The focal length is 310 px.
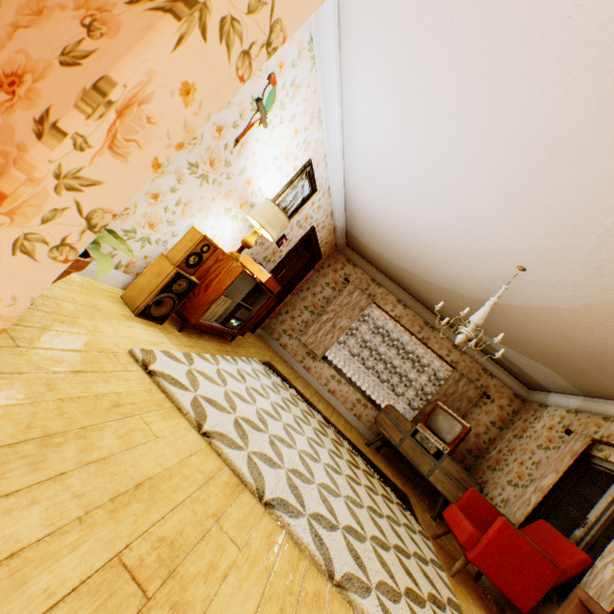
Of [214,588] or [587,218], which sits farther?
[587,218]

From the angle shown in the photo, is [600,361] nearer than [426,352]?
Yes

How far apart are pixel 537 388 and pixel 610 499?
2.82 meters

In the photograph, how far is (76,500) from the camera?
1.06m

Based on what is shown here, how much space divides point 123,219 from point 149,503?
7.31ft

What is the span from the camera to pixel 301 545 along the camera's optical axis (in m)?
1.79

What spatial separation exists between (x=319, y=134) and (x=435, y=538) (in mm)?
5612

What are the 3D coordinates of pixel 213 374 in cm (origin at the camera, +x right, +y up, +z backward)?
(-90, -65, -297)

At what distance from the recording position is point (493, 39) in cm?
203

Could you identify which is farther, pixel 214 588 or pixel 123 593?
pixel 214 588

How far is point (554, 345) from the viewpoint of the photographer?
452cm

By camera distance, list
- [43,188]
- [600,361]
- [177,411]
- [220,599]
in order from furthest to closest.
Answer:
[600,361] > [177,411] > [220,599] > [43,188]

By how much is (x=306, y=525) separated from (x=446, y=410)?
15.6ft

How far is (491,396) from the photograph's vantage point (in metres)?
6.84

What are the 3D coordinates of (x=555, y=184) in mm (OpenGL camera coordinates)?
(2042, 1003, -2518)

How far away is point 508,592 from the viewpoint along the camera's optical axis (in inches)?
126

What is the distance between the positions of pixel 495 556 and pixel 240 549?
3.34 metres

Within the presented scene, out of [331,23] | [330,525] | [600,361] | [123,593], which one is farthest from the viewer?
[600,361]

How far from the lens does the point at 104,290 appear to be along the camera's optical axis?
9.00ft

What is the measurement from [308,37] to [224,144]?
1.22m

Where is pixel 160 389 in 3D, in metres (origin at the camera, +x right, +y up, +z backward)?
(-0.98, -0.56, -2.06)

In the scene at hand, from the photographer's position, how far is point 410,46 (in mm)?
2475

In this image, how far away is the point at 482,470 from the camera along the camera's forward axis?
20.2 ft
